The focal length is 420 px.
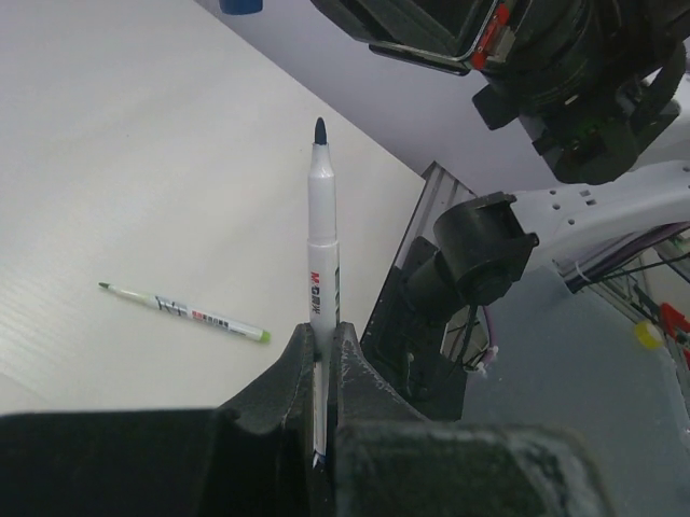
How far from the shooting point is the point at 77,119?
15.07 inches

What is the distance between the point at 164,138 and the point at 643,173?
1.475ft

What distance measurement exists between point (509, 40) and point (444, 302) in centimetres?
31.7

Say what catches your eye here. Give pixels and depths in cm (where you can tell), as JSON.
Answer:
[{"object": "small blue pen cap", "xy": [240, 5]}, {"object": "white pen", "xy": [322, 248], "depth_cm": 12.9}]

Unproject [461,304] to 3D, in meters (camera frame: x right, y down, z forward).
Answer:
(0.113, 0.043, 0.427)

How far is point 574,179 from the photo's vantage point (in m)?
0.264

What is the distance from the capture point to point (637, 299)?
79.8 cm

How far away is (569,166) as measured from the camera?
0.253 metres

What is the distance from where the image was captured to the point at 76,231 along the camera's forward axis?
32.4 cm

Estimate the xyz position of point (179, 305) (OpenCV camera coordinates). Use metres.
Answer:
(-0.134, 0.034, 0.328)

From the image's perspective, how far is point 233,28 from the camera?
2.103 ft

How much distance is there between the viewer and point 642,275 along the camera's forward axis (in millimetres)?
874

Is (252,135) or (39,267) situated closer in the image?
(39,267)

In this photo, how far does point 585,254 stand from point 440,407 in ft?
1.383

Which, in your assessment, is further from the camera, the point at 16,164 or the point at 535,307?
the point at 535,307

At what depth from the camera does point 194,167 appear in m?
0.425

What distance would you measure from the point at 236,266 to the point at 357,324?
0.431ft

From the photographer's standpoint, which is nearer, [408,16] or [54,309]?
[408,16]
